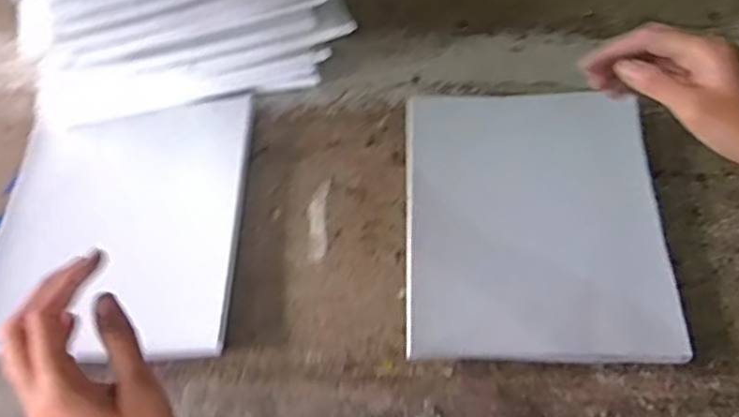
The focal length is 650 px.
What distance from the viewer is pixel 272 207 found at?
0.636 m

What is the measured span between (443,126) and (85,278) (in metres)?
0.396

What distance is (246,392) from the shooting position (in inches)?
21.15

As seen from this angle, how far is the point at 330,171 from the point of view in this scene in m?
0.642

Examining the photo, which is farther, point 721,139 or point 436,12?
point 436,12

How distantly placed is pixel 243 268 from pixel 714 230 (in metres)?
0.427

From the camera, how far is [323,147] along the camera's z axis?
0.660 meters

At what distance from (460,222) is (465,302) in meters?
0.076

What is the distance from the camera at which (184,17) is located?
23.31 inches

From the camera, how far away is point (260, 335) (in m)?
0.563

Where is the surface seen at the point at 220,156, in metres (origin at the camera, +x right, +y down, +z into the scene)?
(-0.148, -0.052, 0.649)

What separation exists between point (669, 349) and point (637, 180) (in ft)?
0.510

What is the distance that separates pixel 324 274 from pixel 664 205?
1.029 ft

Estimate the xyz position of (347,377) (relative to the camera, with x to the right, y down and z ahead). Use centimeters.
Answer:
(-1.8, 13.8, 53.5)

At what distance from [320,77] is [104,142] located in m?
0.230

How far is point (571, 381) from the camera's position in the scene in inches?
20.47

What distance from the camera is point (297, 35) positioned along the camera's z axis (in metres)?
0.645

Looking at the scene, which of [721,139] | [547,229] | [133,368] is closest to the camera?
[133,368]

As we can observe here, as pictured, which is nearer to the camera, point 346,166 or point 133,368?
point 133,368

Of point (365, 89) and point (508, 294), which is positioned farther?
point (365, 89)

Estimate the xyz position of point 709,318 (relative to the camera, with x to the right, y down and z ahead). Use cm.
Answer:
(28.2, 9.1, 54.1)

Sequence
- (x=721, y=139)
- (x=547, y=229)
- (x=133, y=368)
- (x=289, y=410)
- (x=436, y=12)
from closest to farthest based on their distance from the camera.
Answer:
(x=133, y=368), (x=721, y=139), (x=289, y=410), (x=547, y=229), (x=436, y=12)

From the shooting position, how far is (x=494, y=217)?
23.30 inches
